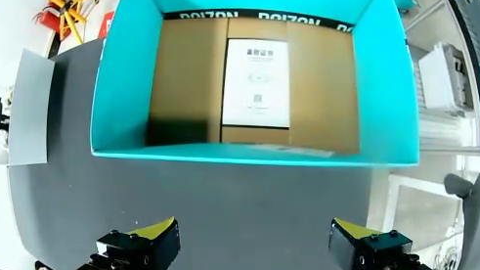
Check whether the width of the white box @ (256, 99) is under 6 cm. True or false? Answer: False
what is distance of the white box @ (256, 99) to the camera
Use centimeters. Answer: That's 34.6 cm.
